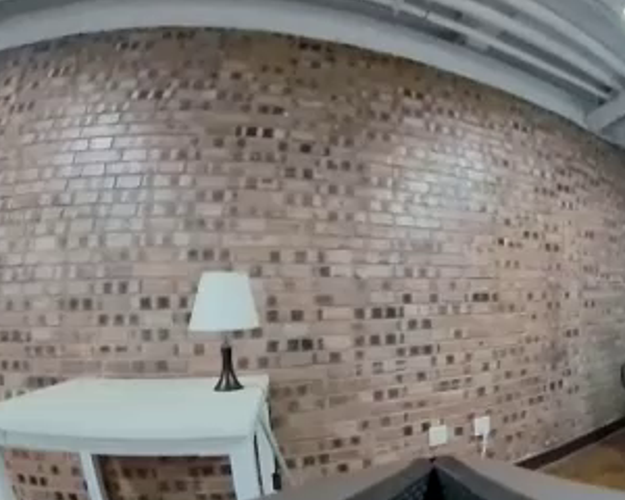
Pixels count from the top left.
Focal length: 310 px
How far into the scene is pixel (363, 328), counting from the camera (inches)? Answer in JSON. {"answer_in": 49.0}
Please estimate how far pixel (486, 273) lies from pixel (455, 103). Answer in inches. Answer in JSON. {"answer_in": 37.1}
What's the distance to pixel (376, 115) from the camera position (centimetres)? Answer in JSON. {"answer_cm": 144.2}
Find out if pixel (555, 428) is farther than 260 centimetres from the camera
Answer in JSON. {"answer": false}
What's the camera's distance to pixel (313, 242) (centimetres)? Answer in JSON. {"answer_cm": 129.4}
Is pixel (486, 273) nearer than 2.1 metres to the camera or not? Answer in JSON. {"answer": true}
